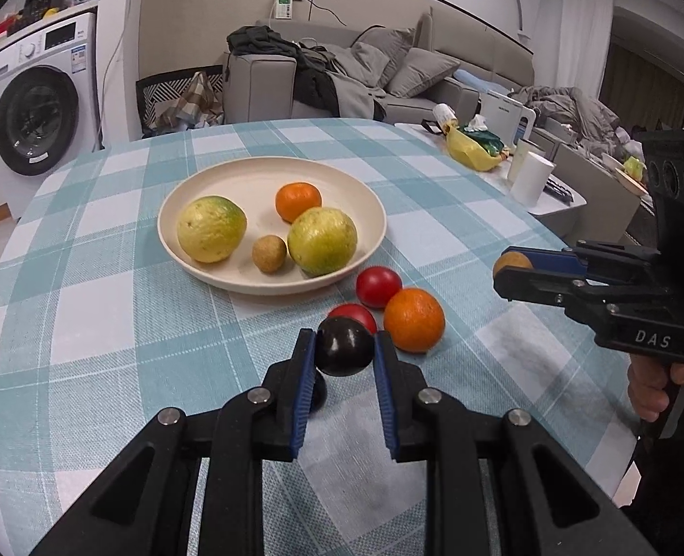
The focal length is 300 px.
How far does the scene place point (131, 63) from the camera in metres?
0.864

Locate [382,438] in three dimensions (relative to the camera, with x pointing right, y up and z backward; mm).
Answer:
(22, -88, -146)

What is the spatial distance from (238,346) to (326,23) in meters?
2.054

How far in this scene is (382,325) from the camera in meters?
0.202

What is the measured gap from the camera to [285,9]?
1.191m

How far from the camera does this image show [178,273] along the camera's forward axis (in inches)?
8.11

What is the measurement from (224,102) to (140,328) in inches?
63.65

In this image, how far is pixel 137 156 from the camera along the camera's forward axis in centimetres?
34.3

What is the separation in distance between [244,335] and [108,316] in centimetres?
10.6

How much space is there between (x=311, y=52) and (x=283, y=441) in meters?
1.469

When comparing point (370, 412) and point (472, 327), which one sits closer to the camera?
point (370, 412)

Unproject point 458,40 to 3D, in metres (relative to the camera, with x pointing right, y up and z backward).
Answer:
(0.969, 1.946, -1.739)

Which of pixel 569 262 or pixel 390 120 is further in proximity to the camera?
pixel 390 120

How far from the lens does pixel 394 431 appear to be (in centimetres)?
7.4

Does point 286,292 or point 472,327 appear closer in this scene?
point 286,292

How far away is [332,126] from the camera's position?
51.4 cm

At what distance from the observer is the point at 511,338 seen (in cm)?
20.8

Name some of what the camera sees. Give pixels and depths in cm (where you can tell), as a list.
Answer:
- dark plum (344, 352): 11.7 cm
- small kiwi (269, 254): 20.5 cm
- orange (414, 319): 16.9 cm
- cream plate (236, 165): 29.3 cm
- white cup (532, 177): 57.8 cm
- washing machine (38, 122)
